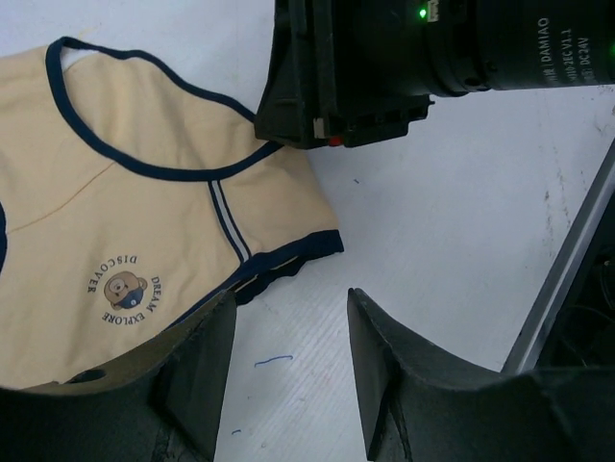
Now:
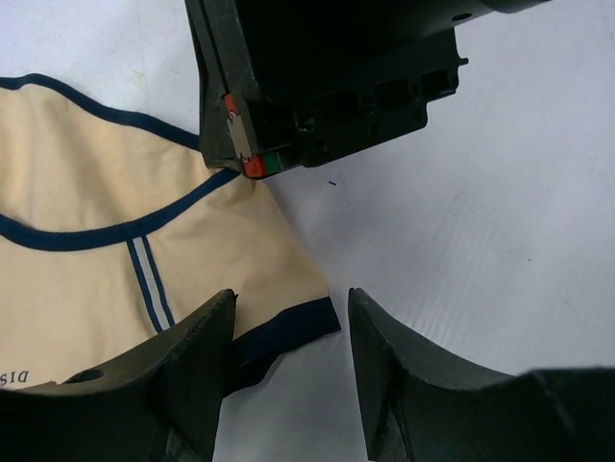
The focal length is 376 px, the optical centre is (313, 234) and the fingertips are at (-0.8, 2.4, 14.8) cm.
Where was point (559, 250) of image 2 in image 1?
[486, 252]
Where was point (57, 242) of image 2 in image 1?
[160, 173]
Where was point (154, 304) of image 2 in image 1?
[226, 222]
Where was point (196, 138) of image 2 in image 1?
[253, 116]
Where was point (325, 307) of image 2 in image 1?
[336, 235]
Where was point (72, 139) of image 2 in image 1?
[169, 102]
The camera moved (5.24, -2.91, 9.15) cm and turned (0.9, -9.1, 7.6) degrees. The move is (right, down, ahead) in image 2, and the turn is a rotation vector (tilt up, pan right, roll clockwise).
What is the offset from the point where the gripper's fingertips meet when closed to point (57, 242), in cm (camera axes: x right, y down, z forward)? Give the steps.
In image 1: (160, 173)
Lens distortion: small
Without the rotation = (160, 173) rotated by (-0.9, 9.1, -7.6) degrees = (220, 198)
Disparity in x = 220 - 57 = 163 px
Pixels from centre = 220 - 313 = -93 px
Depth = (focal length * move right - pixels from centre * move ahead) / disparity = (376 * 5.24 - (-93) * 9.15) / 163 = (1970.24 - (-850.95)) / 163 = 2821.19 / 163 = 17.3 cm
Right of the camera ~ -12.0 cm
Down from the camera ~ 0.4 cm
Offset = (right, down, depth) - fingertips = (-12.0, 0.4, 17.3) - (-0.8, 2.4, 14.8) = (-11.2, -2.0, 2.5) cm
Would closing now pinch that exact spot? no
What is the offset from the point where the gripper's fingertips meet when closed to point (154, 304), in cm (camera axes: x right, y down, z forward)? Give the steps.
In image 1: (226, 222)
Lens distortion: small
Without the rotation = (226, 222) rotated by (-0.9, 9.1, -7.6) degrees = (287, 236)
Disparity in x = 287 - 154 = 133 px
Pixels from centre = 287 - 313 = -26 px
Depth = (focal length * move right - pixels from centre * move ahead) / disparity = (376 * 5.24 - (-26) * 9.15) / 133 = (1970.24 - (-237.9)) / 133 = 2208.14 / 133 = 16.6 cm
Right of the camera = (x - centre x) * depth / focal length = (154 - 313) * 16.6 / 376 = -7.0 cm
Down from the camera = (y - centre y) * depth / focal length = (304 - 234) * 16.6 / 376 = 3.1 cm
Offset = (right, down, depth) - fingertips = (-7.0, 3.1, 16.6) - (-0.8, 2.4, 14.8) = (-6.2, 0.7, 1.8) cm
Would closing now pinch that exact spot? no
